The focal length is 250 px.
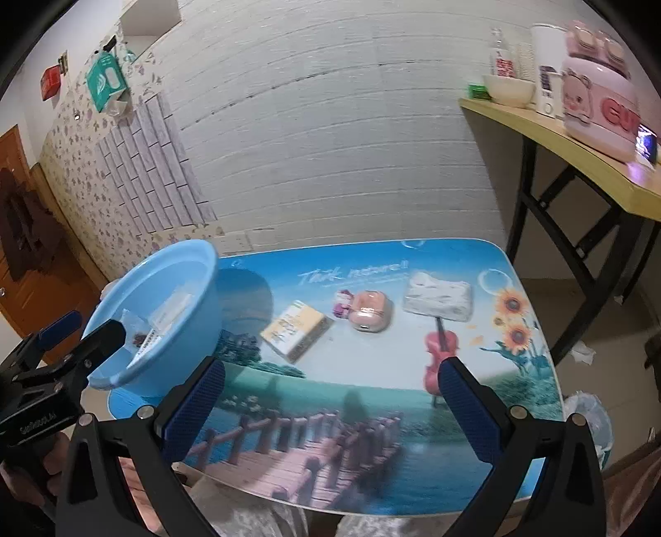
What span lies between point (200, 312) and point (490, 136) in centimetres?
77.7

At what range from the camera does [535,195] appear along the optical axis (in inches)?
20.28

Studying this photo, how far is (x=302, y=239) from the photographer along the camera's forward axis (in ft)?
3.024

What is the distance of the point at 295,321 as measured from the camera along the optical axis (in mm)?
272

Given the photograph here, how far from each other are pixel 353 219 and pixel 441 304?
0.614 m

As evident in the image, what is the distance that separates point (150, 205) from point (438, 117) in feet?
3.969

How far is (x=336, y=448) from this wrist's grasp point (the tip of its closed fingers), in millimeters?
116

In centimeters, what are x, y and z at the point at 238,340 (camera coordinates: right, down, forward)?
(-11.6, 7.1, 29.7)

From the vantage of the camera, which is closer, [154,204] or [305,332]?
[305,332]

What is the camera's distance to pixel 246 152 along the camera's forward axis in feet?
2.313

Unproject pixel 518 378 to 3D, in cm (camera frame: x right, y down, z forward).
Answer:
(18.0, 9.1, 18.2)

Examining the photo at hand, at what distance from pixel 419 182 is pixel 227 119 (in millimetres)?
627

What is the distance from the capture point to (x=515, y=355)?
0.200 metres

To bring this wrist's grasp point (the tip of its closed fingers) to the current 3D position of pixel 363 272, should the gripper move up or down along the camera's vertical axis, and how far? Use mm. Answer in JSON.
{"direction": "up", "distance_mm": 51}

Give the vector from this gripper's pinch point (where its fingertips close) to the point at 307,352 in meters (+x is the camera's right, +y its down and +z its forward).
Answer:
(-0.026, 0.038, 0.136)

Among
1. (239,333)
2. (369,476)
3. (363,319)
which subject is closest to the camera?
(369,476)

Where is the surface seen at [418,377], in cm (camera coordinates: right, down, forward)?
(8.2, 8.8, 21.7)

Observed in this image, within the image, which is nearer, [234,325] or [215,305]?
[215,305]

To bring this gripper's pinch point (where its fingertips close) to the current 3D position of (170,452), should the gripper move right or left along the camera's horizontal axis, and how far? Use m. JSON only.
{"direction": "left", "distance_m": 0.051}

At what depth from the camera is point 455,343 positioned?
23.3 centimetres

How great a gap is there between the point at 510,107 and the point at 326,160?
0.528 m

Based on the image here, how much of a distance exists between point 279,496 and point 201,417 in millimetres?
147

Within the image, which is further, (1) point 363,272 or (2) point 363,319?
(1) point 363,272

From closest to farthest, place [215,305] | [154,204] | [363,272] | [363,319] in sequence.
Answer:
[363,319], [215,305], [363,272], [154,204]

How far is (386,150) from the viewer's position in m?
0.629

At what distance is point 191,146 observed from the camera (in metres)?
0.701

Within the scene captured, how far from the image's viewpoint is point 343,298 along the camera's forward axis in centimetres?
29.0
